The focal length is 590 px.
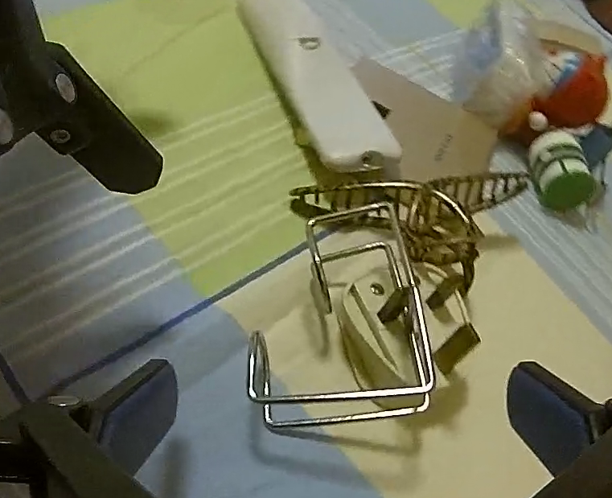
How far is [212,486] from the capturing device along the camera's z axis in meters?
0.164

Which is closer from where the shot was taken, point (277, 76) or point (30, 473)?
point (30, 473)

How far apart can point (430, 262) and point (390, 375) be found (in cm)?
5.2

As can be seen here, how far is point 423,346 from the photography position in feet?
0.611

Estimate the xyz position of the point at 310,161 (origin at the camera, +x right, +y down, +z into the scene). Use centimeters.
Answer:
(0.2, -3.8, 26.2)

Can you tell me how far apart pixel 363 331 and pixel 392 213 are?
7.0cm

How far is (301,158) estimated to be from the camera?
260mm

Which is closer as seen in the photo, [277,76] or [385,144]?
[385,144]

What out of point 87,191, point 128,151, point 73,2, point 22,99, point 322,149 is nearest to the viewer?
point 22,99

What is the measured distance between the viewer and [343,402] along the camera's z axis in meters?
0.192

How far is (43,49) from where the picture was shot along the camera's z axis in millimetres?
114

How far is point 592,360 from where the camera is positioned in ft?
0.802

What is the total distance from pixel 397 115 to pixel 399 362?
0.478 ft

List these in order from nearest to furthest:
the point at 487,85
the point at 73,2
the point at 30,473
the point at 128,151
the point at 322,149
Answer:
the point at 30,473 → the point at 128,151 → the point at 322,149 → the point at 73,2 → the point at 487,85

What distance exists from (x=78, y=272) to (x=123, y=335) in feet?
0.090

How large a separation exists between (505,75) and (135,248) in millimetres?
209

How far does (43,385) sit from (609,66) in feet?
1.653

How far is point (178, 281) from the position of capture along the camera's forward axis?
0.667 ft

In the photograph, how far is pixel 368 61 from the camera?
1.041 ft

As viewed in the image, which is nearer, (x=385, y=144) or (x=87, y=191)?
(x=87, y=191)

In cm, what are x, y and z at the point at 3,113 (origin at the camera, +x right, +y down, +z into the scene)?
(-5.5, -2.4, 9.8)

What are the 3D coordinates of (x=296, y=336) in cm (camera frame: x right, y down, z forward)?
(-0.3, 3.0, 20.6)

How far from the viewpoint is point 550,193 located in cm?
29.4
